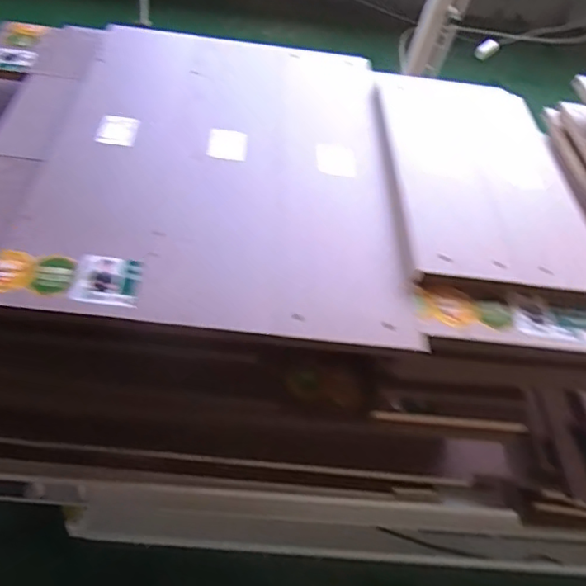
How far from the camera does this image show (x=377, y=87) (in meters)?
0.88

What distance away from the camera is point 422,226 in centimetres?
67.7

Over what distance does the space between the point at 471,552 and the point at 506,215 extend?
986 millimetres

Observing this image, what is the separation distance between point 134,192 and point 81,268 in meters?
0.13

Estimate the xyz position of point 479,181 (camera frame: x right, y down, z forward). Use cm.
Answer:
(25.3, -15.4, 75.0)

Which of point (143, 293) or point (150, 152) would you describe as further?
point (150, 152)

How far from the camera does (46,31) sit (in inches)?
36.76

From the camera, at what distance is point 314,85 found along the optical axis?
853 millimetres

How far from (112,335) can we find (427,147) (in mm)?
508

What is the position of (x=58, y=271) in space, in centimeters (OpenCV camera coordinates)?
(-24.7, -2.3, 55.9)

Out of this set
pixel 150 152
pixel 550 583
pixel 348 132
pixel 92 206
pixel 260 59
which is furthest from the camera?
pixel 550 583

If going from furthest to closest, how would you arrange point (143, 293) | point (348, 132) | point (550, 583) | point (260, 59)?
1. point (550, 583)
2. point (260, 59)
3. point (348, 132)
4. point (143, 293)

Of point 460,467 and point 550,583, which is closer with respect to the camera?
point 460,467

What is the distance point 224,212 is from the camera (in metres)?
0.66

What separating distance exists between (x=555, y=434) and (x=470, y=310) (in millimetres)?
357

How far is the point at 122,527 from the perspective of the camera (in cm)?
128.9

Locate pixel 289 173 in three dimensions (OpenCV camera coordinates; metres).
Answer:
(-0.005, -0.163, 0.727)

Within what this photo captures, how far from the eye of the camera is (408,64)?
138.6 cm

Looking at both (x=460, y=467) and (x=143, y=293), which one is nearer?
(x=143, y=293)

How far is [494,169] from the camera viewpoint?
0.77 metres

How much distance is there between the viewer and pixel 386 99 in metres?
0.86

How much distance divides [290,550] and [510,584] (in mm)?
585

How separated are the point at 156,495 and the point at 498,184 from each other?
34.59 inches
